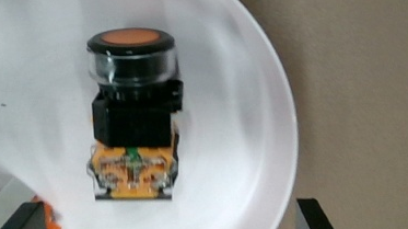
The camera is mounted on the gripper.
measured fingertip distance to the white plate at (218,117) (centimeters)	5
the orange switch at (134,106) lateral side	left
